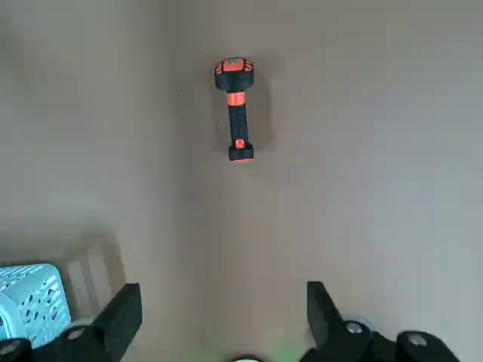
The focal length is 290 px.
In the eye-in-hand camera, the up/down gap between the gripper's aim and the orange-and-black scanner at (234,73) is 20 centimetres up.
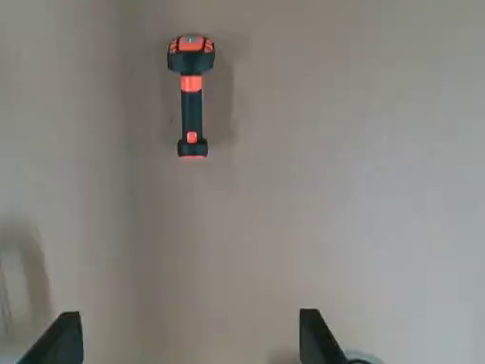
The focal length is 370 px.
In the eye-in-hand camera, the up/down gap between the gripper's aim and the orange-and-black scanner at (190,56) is 19 centimetres up.
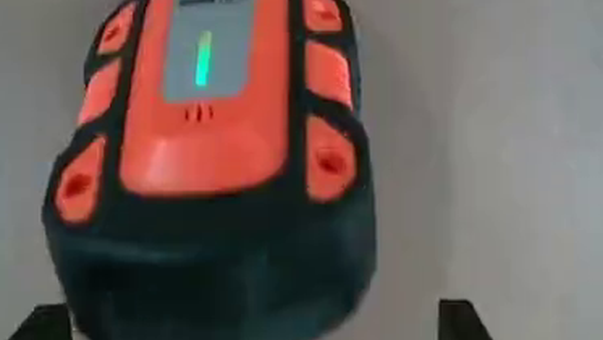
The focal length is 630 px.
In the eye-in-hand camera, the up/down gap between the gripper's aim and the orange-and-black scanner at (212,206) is 4 centimetres up.
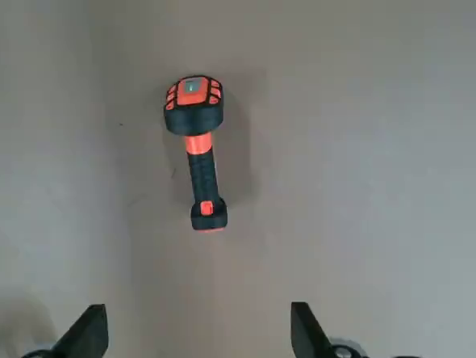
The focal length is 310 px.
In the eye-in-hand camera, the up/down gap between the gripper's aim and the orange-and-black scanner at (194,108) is 13 centimetres up.
